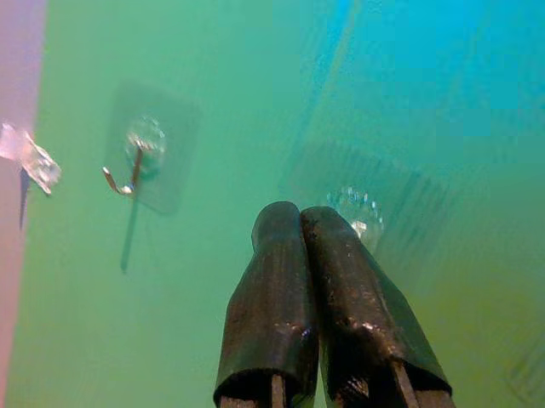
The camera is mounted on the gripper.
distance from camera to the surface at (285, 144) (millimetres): 145
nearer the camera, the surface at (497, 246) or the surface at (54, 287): surface at (497, 246)
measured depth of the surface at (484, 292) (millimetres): 118
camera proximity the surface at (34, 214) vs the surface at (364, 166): surface at (364, 166)
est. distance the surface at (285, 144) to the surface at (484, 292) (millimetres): 92
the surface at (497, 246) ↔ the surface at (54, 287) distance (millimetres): 260
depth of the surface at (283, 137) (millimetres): 145
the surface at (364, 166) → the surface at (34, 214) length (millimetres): 227
